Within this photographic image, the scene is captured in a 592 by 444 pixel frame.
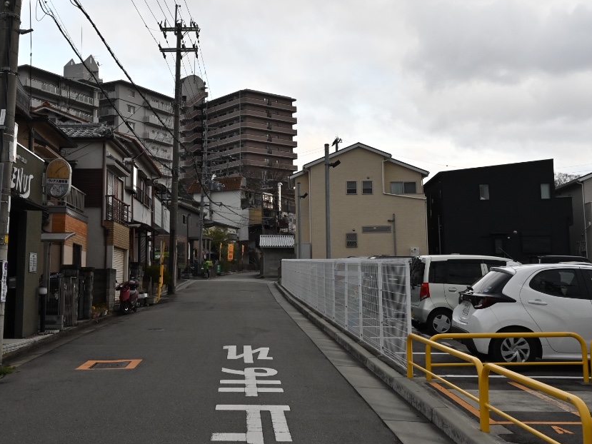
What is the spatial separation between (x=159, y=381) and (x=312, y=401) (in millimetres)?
2399

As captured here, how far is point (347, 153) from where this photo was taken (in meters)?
47.8

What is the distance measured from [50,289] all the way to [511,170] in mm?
33340

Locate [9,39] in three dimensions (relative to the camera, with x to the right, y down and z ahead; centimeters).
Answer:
(-464, -295, 1125)

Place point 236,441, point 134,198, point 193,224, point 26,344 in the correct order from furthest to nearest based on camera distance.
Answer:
point 193,224 > point 134,198 > point 26,344 > point 236,441

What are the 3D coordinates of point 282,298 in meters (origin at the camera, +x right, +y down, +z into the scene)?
(-0.62, 3.26, 31.39)

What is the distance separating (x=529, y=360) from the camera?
10.6 meters

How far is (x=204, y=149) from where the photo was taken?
228 ft

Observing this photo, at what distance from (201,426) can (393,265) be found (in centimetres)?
408

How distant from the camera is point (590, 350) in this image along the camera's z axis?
9848mm

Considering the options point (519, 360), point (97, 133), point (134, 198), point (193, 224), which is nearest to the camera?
point (519, 360)

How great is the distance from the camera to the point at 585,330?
1071 centimetres

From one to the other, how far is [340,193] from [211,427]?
4046cm

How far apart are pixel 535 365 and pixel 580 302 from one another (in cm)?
123

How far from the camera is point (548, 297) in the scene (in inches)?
429

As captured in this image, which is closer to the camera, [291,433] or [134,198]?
[291,433]

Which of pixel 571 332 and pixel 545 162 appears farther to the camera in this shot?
pixel 545 162

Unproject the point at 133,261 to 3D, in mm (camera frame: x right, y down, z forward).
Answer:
(-8500, 2060, 37373)

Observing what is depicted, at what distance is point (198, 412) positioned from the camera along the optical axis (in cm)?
808

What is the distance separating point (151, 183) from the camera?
140 ft

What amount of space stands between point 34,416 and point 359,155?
40994 millimetres

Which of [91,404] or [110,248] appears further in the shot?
[110,248]

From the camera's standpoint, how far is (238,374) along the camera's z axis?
10.7 metres
